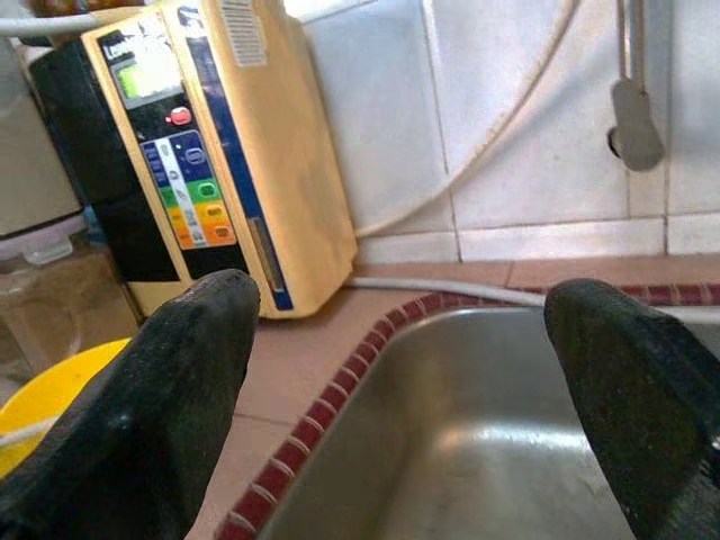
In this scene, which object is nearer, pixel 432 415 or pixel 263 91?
pixel 263 91

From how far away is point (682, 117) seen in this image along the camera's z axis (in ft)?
1.21

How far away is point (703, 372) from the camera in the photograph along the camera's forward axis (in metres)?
0.06

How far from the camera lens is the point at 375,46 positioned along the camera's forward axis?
45.0 cm

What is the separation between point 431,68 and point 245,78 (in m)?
0.19

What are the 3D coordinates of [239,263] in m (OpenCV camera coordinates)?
(-0.109, -0.001, 0.405)

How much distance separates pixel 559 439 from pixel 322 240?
0.28m

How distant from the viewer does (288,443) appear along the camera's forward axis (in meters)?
0.29

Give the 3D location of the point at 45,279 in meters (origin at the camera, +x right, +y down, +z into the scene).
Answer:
(-0.285, 0.013, 0.406)

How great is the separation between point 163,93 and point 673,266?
453 millimetres

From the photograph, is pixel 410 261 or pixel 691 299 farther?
pixel 410 261

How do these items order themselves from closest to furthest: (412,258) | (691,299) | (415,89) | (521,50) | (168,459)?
1. (168,459)
2. (691,299)
3. (521,50)
4. (415,89)
5. (412,258)

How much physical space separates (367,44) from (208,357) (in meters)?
0.45

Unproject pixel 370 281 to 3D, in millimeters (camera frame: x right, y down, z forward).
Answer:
(10, 18, 483)

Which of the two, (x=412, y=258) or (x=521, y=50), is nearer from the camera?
(x=521, y=50)

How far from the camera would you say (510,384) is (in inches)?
16.52

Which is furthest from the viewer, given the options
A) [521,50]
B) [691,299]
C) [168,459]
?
[521,50]

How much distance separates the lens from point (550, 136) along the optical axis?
414 mm

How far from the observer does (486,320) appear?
0.41m

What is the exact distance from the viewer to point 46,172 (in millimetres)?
437

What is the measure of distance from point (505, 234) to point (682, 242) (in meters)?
0.15

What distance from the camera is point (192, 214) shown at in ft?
1.32

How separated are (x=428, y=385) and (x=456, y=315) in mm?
70
